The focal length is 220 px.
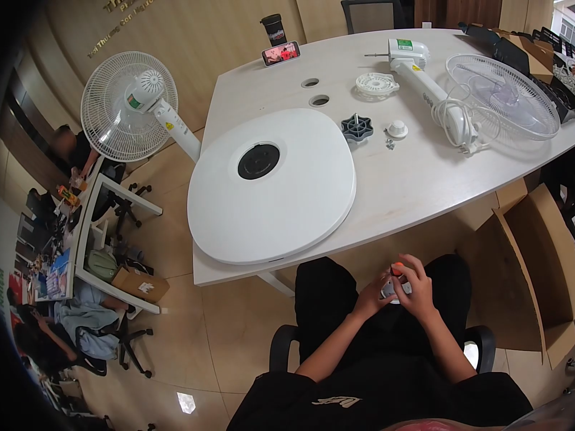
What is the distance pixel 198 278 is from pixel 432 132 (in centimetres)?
63.7

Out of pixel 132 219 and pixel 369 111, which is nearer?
pixel 369 111

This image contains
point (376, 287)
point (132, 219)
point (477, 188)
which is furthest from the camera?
point (132, 219)

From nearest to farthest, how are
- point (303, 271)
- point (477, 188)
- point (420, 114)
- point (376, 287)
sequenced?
point (477, 188) → point (420, 114) → point (376, 287) → point (303, 271)

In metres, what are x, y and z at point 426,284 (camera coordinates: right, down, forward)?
(0.283, 0.152, 0.378)

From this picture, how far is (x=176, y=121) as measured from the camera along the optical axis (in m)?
0.658

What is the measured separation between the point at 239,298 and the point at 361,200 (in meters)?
1.009

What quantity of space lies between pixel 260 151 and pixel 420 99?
45.8 centimetres

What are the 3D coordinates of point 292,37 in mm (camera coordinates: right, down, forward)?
(-16, -1313, 1256)

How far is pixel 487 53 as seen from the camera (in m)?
0.497

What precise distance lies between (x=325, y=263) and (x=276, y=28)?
0.933m

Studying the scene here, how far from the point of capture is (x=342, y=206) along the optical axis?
0.388 m

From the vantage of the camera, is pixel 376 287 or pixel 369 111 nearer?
pixel 369 111

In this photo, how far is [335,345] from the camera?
1.496 ft

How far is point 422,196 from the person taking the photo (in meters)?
0.372

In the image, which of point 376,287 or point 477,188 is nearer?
point 477,188

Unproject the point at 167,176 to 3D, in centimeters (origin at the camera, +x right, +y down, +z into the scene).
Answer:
(-107.6, -31.7, 174.0)

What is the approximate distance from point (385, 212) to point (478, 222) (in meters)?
0.786

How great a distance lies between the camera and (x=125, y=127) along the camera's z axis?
0.634 metres

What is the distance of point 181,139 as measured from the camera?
2.319 ft

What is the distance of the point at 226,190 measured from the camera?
18.45 inches

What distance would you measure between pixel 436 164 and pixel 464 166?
72 millimetres

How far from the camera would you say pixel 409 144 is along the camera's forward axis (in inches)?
16.80
